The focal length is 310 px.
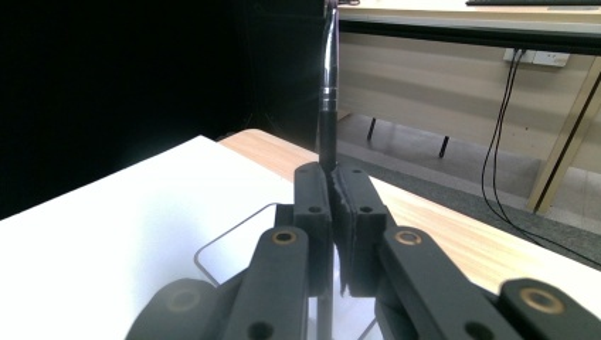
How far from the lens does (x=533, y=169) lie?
148.4cm

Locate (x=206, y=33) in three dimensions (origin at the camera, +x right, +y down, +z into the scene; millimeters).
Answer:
(-251, -365, 822)

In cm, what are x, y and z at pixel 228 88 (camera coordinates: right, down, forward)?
(-21.4, -24.4, 92.9)

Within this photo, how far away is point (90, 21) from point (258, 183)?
1.756ft

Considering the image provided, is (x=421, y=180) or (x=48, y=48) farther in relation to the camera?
(x=421, y=180)

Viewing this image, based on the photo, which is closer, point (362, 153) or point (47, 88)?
point (47, 88)

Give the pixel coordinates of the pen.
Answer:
(326, 91)

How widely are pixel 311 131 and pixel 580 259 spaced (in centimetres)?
106.6

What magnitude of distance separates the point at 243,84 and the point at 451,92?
0.824 m

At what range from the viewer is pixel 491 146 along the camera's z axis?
119.7cm

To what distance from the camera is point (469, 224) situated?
33.2cm

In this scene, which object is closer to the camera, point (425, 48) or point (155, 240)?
point (155, 240)

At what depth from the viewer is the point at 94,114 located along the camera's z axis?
662 millimetres

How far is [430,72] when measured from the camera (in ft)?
4.075

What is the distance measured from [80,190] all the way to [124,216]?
9.9 centimetres

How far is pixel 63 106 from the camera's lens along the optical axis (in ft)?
2.026

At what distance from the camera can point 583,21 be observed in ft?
2.657

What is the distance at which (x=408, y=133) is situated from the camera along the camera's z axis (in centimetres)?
187.2
